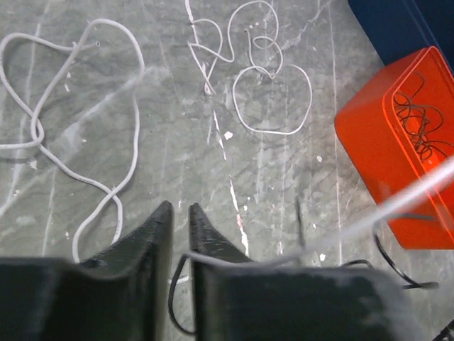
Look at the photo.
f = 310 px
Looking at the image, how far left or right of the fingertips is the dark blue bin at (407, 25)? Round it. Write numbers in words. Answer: twenty-seven centimetres right
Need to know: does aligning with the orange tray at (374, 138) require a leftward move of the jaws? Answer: no
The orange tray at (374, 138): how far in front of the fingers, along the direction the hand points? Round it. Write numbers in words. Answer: fourteen centimetres
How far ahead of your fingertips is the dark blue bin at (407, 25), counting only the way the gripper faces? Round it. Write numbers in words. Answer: thirty centimetres
